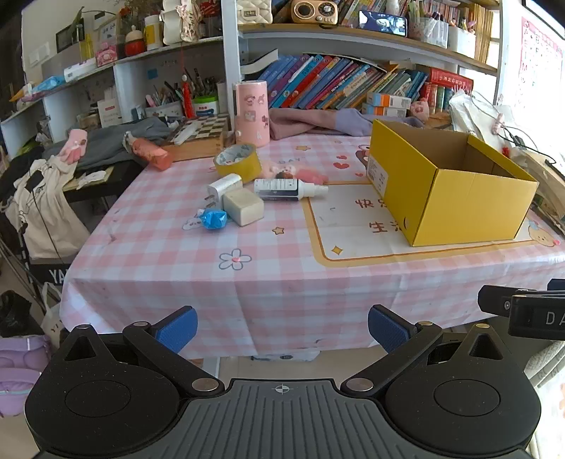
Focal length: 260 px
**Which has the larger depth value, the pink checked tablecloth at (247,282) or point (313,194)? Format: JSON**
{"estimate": "point (313,194)"}

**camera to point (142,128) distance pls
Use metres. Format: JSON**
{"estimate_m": 0.583}

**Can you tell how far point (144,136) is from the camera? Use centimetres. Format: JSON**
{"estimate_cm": 57.1}

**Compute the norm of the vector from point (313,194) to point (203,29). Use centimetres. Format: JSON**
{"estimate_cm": 70.2}

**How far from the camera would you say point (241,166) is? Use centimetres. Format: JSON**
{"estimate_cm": 42.9}

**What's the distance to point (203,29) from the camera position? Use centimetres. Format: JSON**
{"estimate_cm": 60.1}

